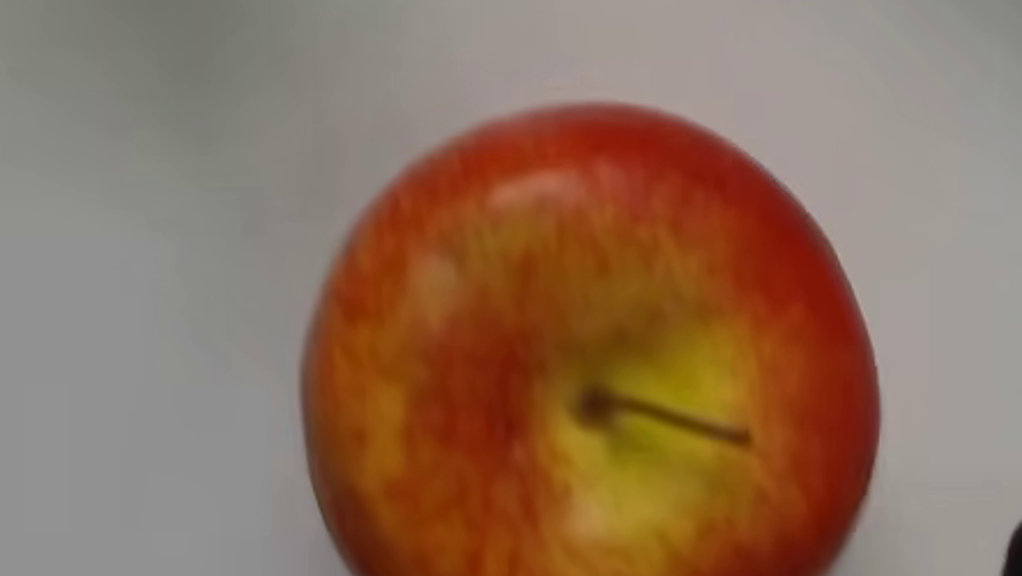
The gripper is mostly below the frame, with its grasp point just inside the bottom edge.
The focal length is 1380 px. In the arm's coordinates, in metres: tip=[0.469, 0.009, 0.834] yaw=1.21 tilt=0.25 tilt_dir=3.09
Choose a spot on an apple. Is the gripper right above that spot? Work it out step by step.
Apple: pixel (592, 399)
Where the gripper would land: (477, 397)
Error right in the picture ≈ 0.015 m
Error up in the picture ≈ -0.002 m
Picture right, in the arm's axes = (cos(yaw), sin(yaw)) = (cos(1.21), sin(1.21)) = (0.353, 0.936)
Picture up, in the arm's axes = (-sin(yaw), cos(yaw)) = (-0.936, 0.353)
Move = error right × picture right + error up × picture up = 0.015 × (0.353, 0.936) + (-0.002) × (-0.936, 0.353) = (0.007, 0.013) m
Goal = tip + move = (0.469, 0.009) + (0.007, 0.013) = (0.476, 0.022) m
Length of the move = √(0.007² + 0.013²) = 0.015 m
Lined up (within 0.02 m)? 0.015 < 0.02, so yes
